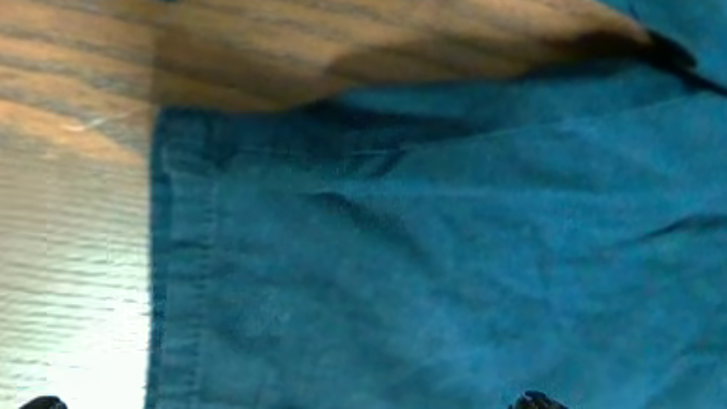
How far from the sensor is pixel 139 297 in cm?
20.5

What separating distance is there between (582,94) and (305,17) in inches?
4.18

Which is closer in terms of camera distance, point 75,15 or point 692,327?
point 75,15

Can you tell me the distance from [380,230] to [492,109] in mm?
60

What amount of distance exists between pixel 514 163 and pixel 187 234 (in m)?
0.122

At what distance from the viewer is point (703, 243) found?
25.7cm

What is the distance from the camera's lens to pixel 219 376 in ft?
0.704

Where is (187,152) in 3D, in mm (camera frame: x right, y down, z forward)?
(-61, -18, 203)

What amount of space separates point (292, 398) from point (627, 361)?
0.443 feet

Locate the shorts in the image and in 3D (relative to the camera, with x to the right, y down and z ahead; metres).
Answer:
(436, 305), at (0.026, 0.038, 0.232)

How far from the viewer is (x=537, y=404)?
0.092 meters

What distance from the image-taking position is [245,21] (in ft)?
0.668

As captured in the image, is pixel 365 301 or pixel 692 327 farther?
pixel 692 327

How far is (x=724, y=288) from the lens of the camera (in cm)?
26.2

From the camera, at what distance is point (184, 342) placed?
0.690 ft

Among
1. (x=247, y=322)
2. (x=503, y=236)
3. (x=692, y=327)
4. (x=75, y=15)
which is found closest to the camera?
(x=75, y=15)

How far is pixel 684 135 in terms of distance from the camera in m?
0.249

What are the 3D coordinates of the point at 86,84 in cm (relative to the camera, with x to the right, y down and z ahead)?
(-9.2, -4.0, 19.3)
